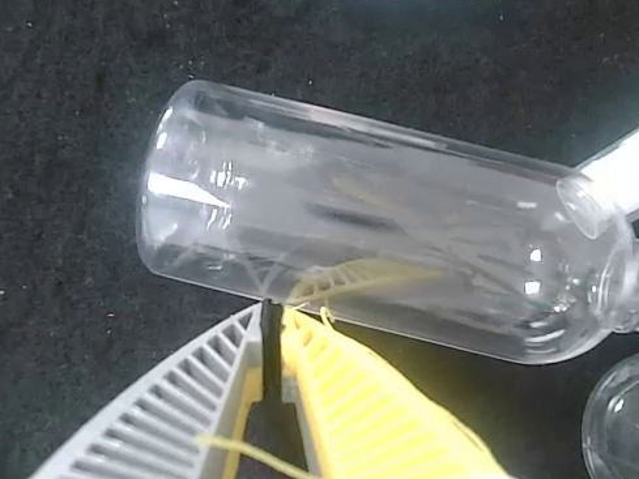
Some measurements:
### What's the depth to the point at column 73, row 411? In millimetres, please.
154 millimetres

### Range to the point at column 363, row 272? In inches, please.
4.9 inches

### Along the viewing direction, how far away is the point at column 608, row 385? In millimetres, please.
147 millimetres

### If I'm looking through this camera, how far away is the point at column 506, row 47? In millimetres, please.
163 millimetres

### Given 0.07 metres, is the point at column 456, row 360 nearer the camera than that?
no

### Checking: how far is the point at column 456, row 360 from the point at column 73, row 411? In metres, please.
0.098 metres

